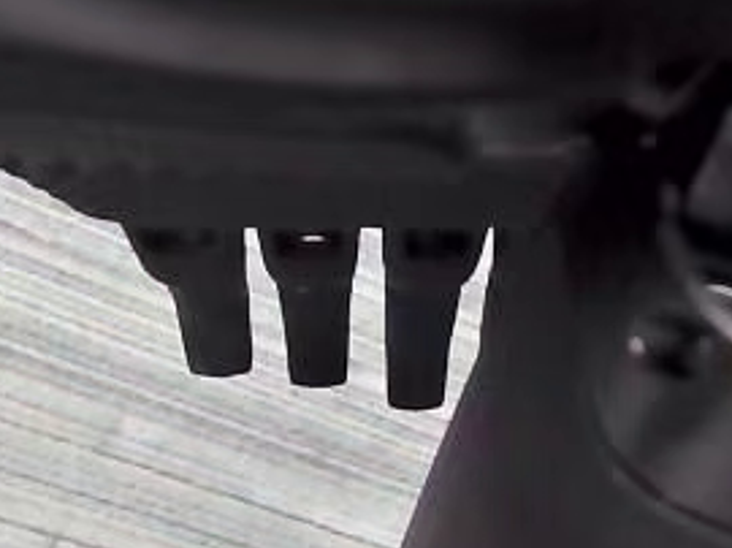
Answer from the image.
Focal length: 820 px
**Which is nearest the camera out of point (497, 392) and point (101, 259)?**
Point (497, 392)

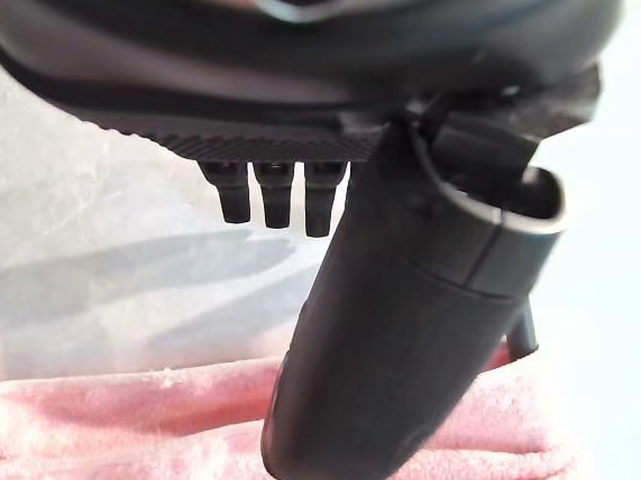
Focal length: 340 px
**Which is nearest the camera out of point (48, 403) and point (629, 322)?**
Point (48, 403)

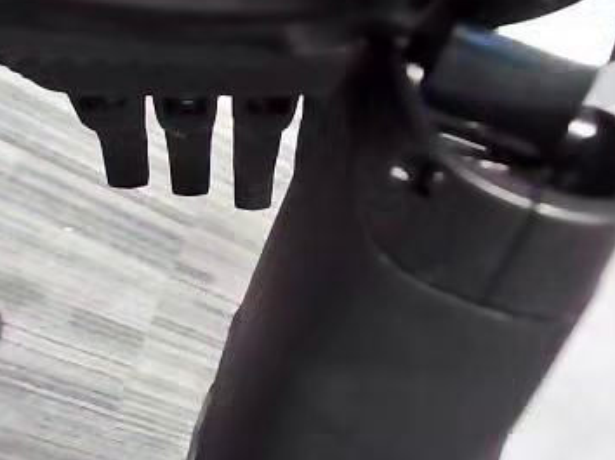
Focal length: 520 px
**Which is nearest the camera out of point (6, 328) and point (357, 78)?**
Point (357, 78)

